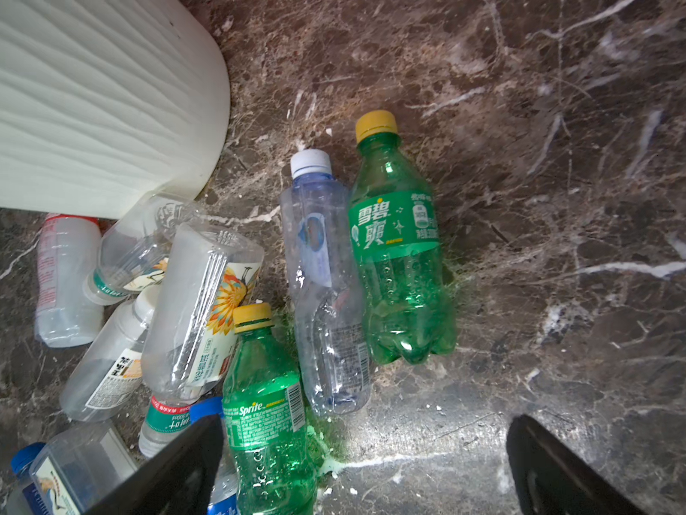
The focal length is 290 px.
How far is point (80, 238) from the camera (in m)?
0.332
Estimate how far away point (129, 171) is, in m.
0.241
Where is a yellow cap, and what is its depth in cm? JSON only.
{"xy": [376, 122], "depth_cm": 20.0}
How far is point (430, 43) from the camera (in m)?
0.235
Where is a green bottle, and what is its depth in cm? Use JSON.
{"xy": [393, 228], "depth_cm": 17.6}
